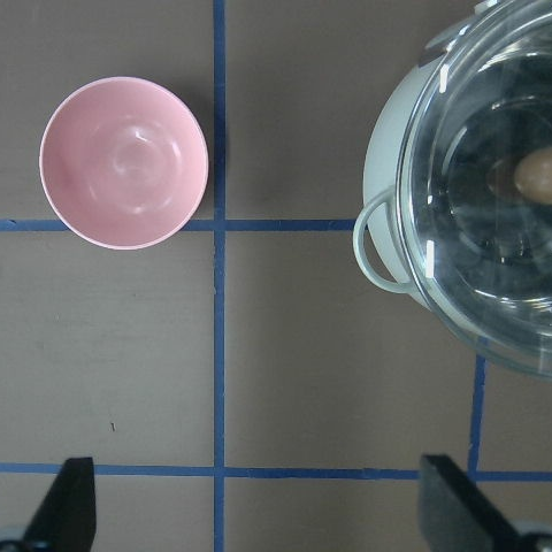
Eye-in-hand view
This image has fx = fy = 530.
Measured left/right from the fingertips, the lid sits 20.7 centimeters right.
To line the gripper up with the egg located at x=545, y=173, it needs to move 23.1 centimeters right.
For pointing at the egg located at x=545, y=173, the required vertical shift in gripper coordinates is up.
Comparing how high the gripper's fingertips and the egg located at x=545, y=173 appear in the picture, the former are lower.
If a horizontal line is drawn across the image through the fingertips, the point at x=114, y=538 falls below it.
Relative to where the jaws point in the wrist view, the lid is 5.0 centimeters up.
